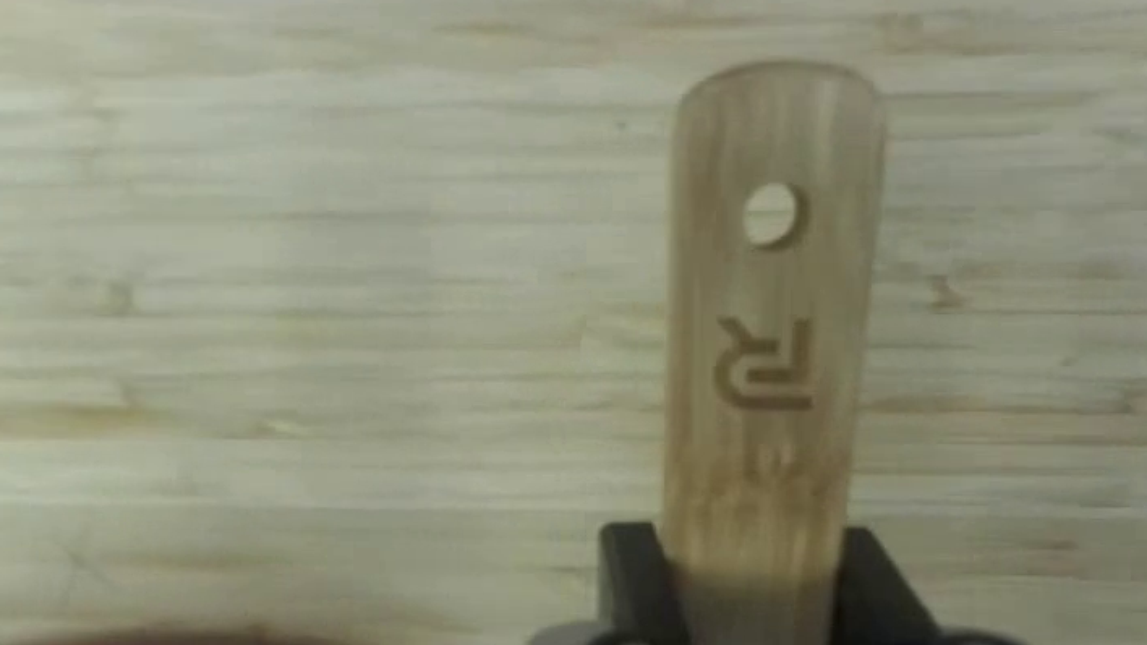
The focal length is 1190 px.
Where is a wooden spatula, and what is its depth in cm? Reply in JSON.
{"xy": [783, 135], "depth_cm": 14.2}
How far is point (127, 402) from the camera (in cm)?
25.9
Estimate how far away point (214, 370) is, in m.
0.254
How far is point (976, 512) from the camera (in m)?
0.253
